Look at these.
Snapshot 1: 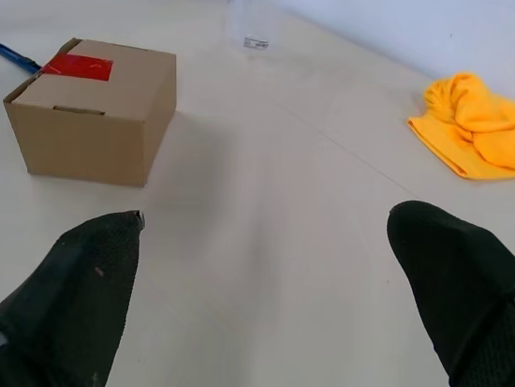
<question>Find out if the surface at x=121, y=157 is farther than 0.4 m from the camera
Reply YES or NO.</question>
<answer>NO</answer>
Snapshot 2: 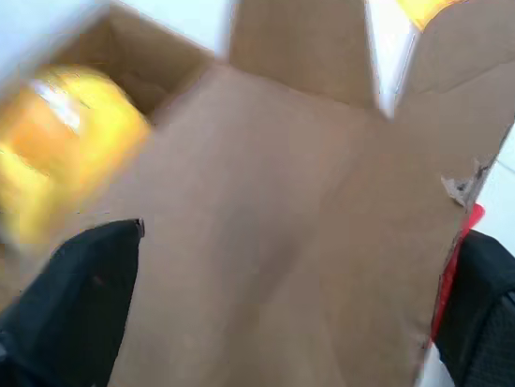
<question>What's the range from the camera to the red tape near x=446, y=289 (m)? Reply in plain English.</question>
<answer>Looking through the camera, the red tape near x=446, y=289 is about 0.071 m away.</answer>
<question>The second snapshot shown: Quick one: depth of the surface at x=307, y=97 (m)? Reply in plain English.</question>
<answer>The distance from the camera to the surface at x=307, y=97 is 0.204 m.</answer>
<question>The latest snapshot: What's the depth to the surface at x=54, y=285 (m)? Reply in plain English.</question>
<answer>The range from the camera to the surface at x=54, y=285 is 0.062 m.</answer>
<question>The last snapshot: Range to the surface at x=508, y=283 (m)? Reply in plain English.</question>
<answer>The depth of the surface at x=508, y=283 is 0.064 m.</answer>
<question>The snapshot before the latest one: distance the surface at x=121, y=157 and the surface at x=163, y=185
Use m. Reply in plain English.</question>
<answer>The Euclidean distance from the surface at x=121, y=157 to the surface at x=163, y=185 measures 0.042 m.</answer>
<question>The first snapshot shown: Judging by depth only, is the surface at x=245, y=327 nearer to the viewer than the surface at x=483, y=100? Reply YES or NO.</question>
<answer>YES</answer>
